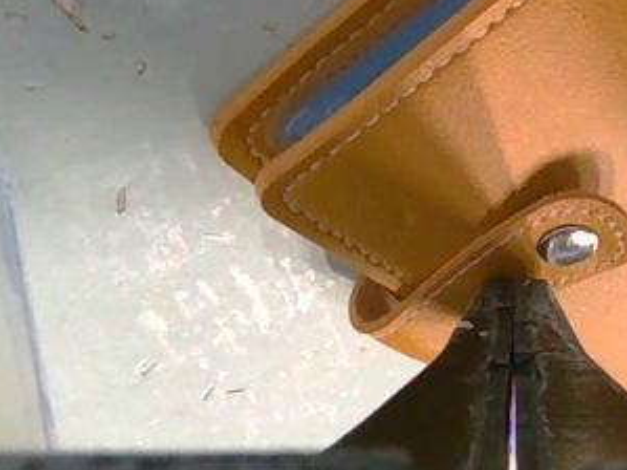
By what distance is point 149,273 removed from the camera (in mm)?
142

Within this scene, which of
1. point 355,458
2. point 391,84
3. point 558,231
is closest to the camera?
point 355,458

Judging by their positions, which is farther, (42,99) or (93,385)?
(93,385)

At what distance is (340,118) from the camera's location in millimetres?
119

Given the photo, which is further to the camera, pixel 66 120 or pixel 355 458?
pixel 66 120

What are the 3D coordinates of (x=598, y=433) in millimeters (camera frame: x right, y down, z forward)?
(26, 19, 81)

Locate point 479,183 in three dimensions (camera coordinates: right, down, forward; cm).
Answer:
(2.4, -0.7, 12.8)

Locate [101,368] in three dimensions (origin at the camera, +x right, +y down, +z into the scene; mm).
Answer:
(-31, 20, 152)

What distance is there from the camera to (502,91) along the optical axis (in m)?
0.118

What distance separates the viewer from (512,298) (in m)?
0.132

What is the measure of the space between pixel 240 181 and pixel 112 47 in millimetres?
28

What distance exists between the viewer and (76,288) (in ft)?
0.459

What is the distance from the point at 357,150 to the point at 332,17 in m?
0.018

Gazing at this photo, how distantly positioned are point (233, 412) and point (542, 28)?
91 millimetres

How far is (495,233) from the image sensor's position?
13.5 cm

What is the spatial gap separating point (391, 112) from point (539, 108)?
2.2 cm

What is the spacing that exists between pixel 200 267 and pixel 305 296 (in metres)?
0.020

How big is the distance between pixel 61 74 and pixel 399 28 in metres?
0.042

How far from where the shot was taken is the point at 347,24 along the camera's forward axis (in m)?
0.121

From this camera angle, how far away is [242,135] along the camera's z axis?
0.127 metres

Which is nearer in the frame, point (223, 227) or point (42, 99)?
point (42, 99)

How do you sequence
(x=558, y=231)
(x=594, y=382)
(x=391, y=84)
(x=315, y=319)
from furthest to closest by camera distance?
(x=315, y=319) → (x=558, y=231) → (x=391, y=84) → (x=594, y=382)

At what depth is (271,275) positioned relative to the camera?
0.150m
